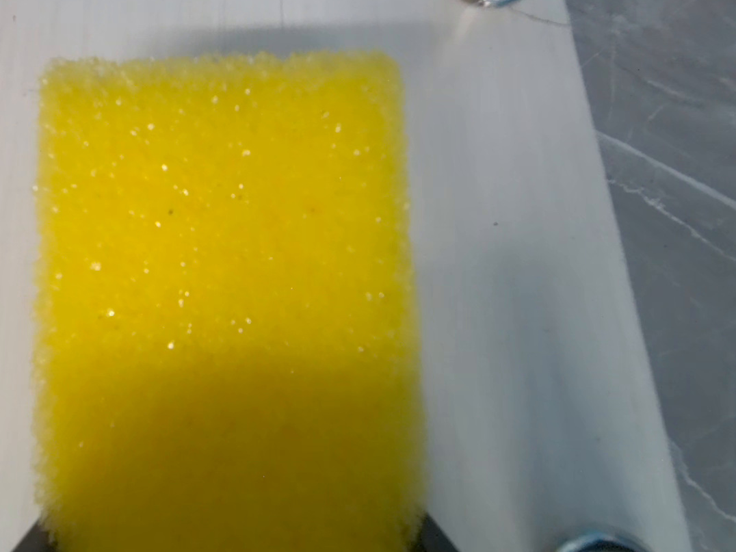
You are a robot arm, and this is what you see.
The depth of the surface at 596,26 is 23.8 cm.
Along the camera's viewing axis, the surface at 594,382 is 12.8 cm out.
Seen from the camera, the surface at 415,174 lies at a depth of 13.0 cm.
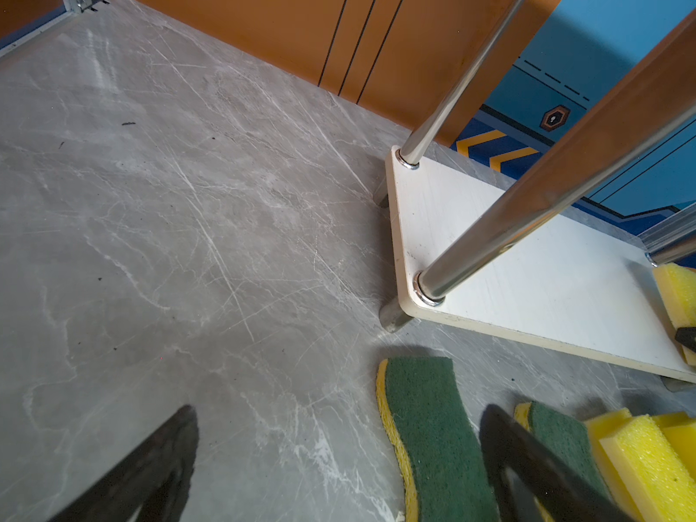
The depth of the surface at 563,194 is 15.3 cm.
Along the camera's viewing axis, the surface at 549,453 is 7.4 cm out.
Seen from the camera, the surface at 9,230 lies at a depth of 19.9 cm.
